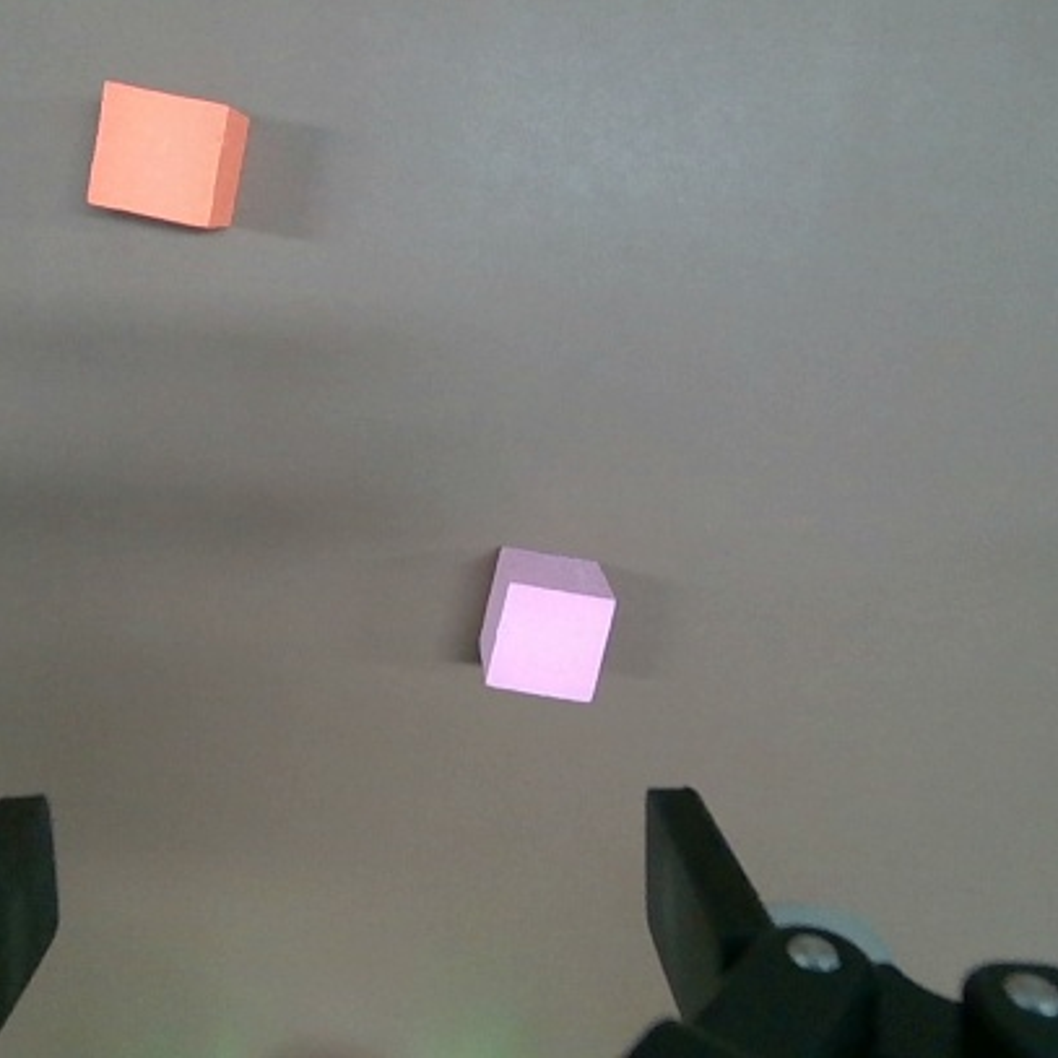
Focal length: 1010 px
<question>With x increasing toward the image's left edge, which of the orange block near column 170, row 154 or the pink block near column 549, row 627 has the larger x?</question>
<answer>the orange block</answer>
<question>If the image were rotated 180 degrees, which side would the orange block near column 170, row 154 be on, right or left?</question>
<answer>right</answer>
